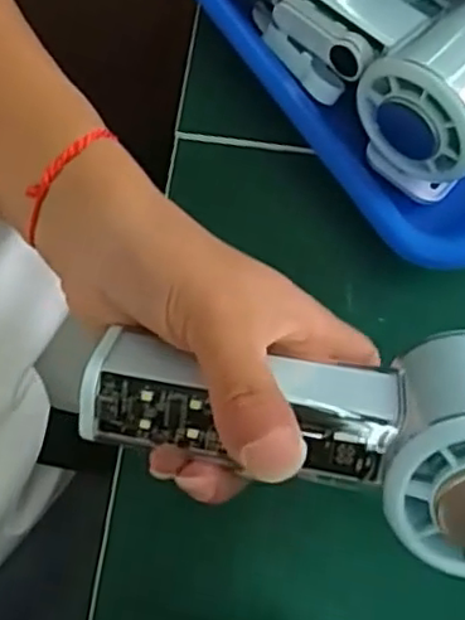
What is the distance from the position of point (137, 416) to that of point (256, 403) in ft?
0.16

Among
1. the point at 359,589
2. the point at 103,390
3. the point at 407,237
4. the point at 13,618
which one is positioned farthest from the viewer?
the point at 359,589

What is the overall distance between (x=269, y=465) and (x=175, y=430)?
46 mm

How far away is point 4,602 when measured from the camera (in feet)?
1.26

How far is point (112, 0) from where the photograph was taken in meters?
0.58

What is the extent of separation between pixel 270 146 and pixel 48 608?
9.78 inches

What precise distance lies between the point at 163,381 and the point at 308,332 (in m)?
0.05

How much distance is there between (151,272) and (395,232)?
115 millimetres

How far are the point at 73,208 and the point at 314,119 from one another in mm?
120

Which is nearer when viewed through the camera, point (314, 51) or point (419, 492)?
point (419, 492)

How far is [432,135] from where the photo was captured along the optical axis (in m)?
0.29

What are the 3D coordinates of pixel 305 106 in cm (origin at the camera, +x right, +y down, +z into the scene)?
(3.2, -8.8, 31.9)

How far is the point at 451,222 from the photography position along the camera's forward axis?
1.035 feet

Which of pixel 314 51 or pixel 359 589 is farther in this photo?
pixel 359 589

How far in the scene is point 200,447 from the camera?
255mm

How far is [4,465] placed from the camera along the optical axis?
0.32 m

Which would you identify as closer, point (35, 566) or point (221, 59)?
point (221, 59)

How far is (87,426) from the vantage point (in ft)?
0.83

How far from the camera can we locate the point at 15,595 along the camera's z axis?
38.8cm

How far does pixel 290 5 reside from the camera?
320 mm

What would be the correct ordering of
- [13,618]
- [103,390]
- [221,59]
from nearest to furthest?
1. [103,390]
2. [221,59]
3. [13,618]

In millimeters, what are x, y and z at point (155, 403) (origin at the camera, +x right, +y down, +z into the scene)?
(-25, 30, 251)

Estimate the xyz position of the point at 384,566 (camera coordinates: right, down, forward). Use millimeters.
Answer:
(94, 155, 489)
